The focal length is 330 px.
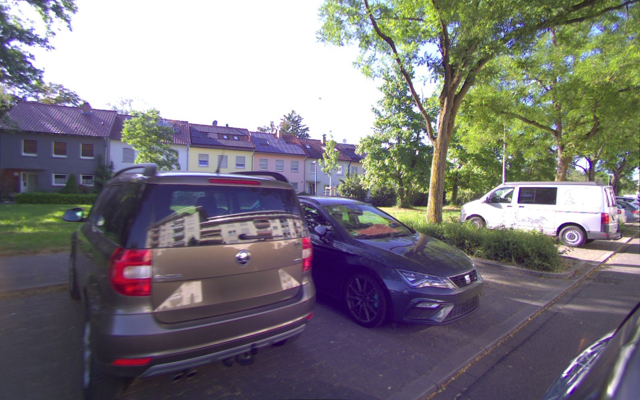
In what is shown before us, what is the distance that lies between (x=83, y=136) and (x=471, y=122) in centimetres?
3332

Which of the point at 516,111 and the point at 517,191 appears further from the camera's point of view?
the point at 516,111

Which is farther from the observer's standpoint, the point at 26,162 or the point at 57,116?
the point at 57,116

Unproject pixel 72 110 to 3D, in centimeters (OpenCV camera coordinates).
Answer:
(-2507, -849, 3415)

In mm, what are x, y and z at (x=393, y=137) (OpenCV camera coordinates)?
(6757, -4957, 28812)

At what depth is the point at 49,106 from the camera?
3381 cm

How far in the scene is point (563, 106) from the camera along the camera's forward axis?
1578 centimetres

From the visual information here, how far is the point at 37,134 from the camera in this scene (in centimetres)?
2983

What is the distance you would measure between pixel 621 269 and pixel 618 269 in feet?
0.19

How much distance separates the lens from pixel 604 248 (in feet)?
32.5

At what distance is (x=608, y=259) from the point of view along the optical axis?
818 centimetres

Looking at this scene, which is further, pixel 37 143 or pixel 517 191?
pixel 37 143

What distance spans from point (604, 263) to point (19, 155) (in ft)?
131

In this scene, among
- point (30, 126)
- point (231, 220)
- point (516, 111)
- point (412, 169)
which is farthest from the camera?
point (30, 126)

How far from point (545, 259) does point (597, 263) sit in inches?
74.3

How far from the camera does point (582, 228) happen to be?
10236 millimetres

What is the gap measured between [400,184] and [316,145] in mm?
21618

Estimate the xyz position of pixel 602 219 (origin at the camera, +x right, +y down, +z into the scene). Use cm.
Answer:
(856, 66, 988)

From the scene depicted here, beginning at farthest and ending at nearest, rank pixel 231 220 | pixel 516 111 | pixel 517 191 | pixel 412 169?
pixel 412 169 > pixel 516 111 > pixel 517 191 > pixel 231 220

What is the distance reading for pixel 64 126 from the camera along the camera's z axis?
31084 millimetres

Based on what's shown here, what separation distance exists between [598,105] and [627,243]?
531cm

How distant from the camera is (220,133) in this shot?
41637 millimetres

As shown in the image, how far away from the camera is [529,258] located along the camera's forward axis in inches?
277
